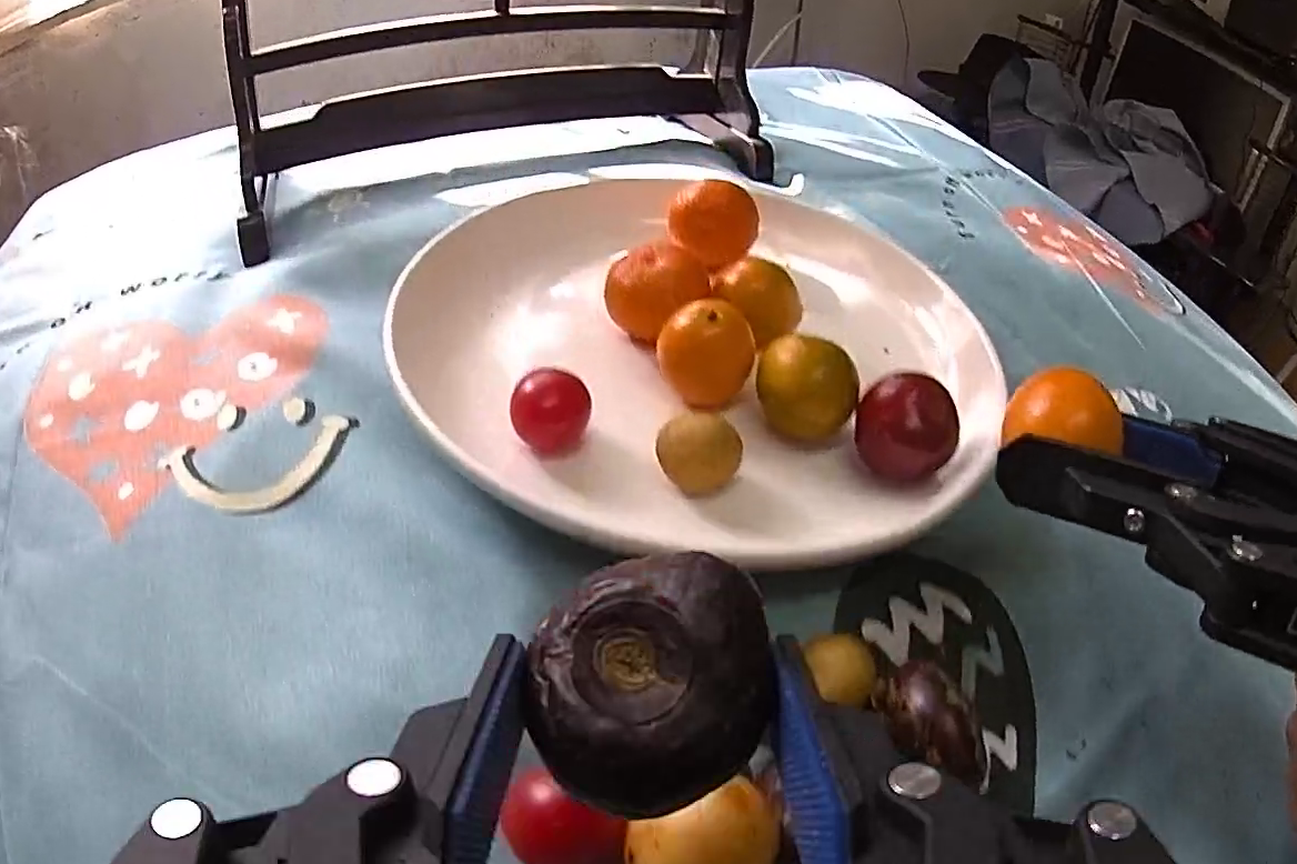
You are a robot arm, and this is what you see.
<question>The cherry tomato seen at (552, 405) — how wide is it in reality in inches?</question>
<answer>1</answer>
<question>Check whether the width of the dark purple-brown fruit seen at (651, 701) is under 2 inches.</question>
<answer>yes</answer>
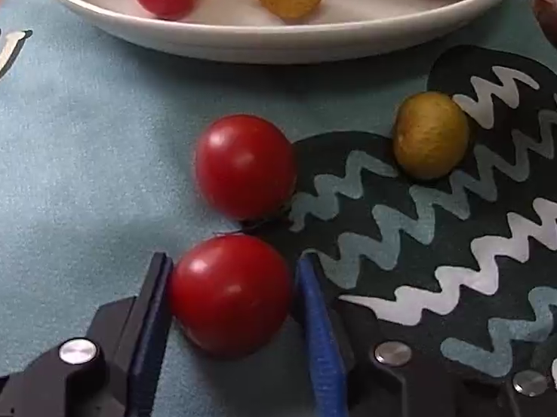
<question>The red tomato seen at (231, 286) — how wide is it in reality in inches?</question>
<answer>1</answer>
